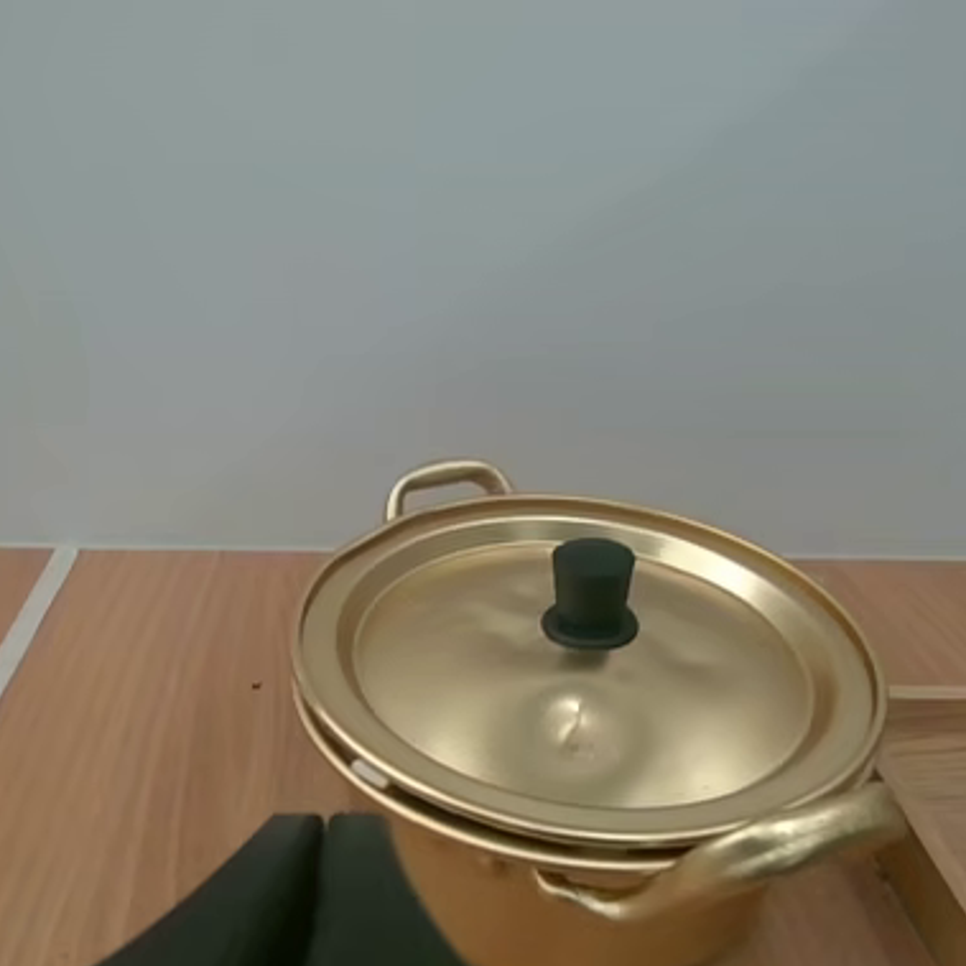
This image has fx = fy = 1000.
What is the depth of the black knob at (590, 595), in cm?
28.6
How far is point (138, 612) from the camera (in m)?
0.450
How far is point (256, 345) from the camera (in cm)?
44.8
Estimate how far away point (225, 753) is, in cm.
36.4
